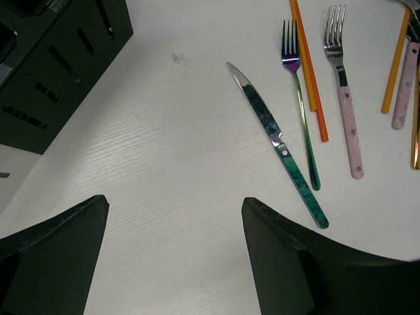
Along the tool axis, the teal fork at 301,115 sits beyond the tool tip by 7.7 inches.
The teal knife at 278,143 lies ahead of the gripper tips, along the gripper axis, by 6.4 inches.
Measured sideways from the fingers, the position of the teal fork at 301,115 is 5.9 inches right.
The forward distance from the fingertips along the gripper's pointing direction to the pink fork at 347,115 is 7.5 inches.
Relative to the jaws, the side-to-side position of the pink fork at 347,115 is 8.0 inches right.
